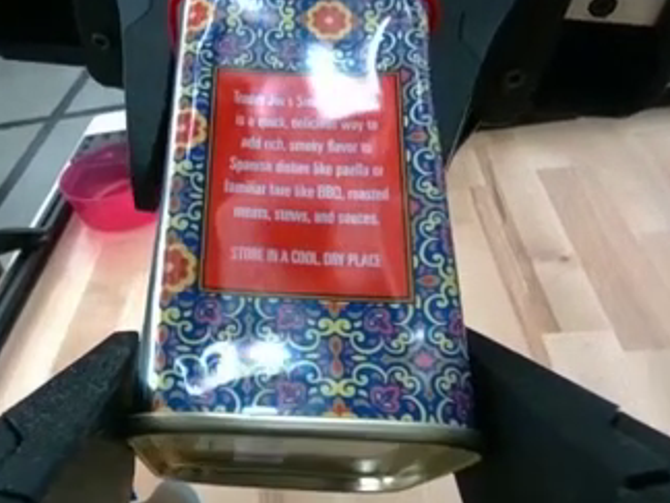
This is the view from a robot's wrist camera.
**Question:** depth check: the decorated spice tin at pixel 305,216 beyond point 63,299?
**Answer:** no

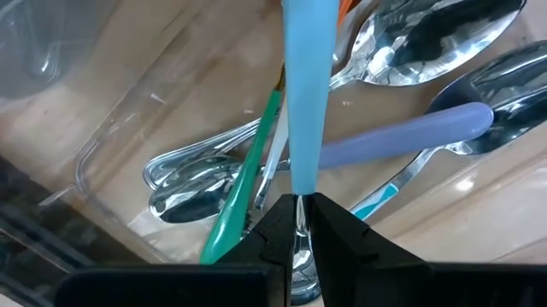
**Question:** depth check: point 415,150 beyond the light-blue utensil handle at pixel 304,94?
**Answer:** yes

